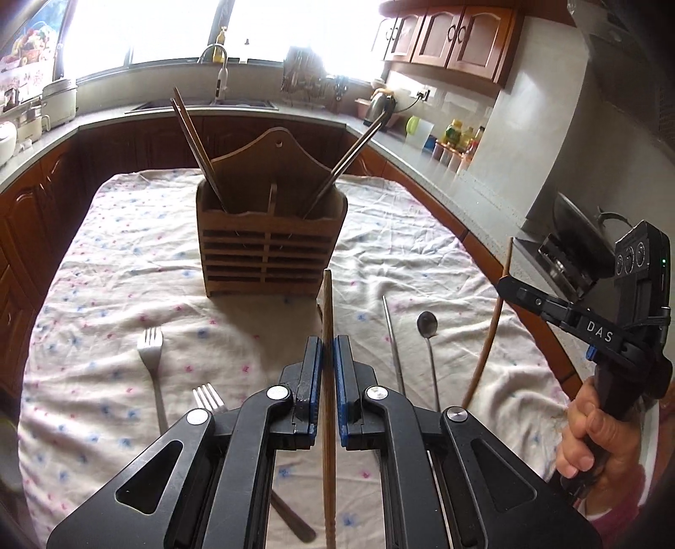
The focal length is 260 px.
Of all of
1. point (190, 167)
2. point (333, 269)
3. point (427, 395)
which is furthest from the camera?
point (190, 167)

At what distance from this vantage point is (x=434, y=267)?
458 mm

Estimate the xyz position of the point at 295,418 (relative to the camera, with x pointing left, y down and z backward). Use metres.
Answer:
(0.009, 0.042, -0.069)

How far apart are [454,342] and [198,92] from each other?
1.821m

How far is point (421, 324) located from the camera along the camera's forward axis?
33.1 cm

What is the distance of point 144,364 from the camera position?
20.4 cm

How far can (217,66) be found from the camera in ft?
3.668

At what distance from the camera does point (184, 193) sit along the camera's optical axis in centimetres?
44.1

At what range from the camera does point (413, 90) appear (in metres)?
1.383

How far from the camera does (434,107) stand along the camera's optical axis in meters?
1.257

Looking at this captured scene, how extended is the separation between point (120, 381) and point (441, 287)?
0.475 m

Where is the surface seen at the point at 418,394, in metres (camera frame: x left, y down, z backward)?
(-0.107, 0.133, -0.262)

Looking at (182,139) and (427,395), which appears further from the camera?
(182,139)

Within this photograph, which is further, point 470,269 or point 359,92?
point 359,92

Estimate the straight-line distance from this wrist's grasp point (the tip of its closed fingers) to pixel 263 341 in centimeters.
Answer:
15.6

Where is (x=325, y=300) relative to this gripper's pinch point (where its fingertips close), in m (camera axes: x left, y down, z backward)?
(-0.001, -0.022, -0.013)

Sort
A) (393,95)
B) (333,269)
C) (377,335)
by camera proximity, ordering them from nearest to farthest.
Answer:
(377,335) → (333,269) → (393,95)

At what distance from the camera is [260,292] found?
12.18 inches

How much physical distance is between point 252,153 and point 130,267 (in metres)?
0.225

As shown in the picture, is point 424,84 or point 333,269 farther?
point 424,84

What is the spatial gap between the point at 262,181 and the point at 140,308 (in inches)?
8.01

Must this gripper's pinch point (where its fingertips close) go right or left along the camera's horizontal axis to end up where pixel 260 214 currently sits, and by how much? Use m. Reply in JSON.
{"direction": "left", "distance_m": 0.059}

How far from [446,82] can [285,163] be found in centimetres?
154.0

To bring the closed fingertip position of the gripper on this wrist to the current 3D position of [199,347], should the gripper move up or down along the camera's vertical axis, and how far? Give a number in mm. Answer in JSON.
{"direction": "down", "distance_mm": 38}

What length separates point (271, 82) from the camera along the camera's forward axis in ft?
4.300

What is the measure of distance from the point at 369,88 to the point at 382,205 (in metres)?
1.532

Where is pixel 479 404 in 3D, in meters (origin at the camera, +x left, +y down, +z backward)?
(-0.197, 0.162, -0.259)
